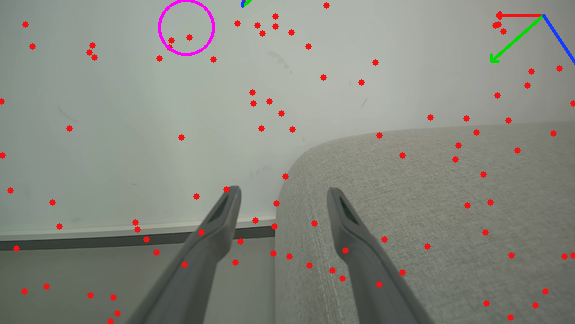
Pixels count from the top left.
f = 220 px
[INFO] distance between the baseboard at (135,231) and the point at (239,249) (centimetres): 27.7
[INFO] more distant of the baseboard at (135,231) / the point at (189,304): baseboard at (135,231)
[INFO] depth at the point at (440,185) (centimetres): 17.9
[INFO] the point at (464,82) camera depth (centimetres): 41.1
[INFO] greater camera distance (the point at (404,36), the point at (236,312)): point at (236,312)
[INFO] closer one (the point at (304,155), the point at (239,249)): point at (304,155)
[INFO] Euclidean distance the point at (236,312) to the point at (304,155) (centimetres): 35.2
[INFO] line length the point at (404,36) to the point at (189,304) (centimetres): 48.1
